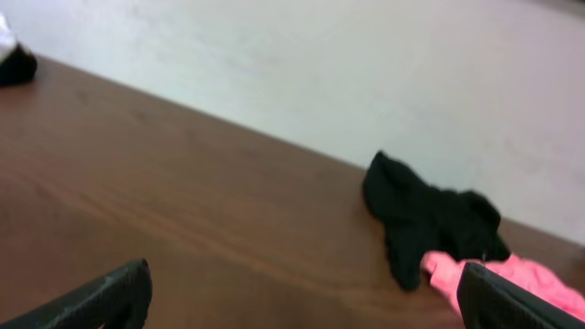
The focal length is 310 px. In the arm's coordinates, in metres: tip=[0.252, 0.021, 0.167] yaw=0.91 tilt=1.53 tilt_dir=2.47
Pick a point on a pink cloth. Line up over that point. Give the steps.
Pink cloth: pixel (522, 270)
Spot straight below the gripper: below the image
Gap right in the image ≈ 0.342 m
Gap up in the image ≈ 0.247 m
Image right, in the arm's axes = (cos(yaw), sin(yaw)) = (cos(0.91), sin(0.91)) = (0.614, 0.790)
Image up, in the arm's axes = (-sin(yaw), cos(yaw)) = (-0.790, 0.614)
Move = gap right × image right + gap up × image up = 0.342 × (0.614, 0.790) + 0.247 × (-0.790, 0.614) = (0.015, 0.422) m
New position = tip + move = (0.252, 0.021) + (0.015, 0.422) = (0.267, 0.443) m
Distance to move = √(0.015² + 0.422²) = 0.422 m
Lined up already (within 0.02 m)? 0.422 ≥ 0.02, so no
